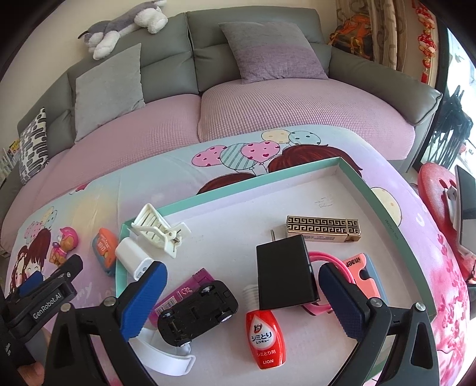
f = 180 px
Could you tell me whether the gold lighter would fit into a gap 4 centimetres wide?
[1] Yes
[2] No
[1]
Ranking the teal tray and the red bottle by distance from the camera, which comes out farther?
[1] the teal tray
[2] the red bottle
[1]
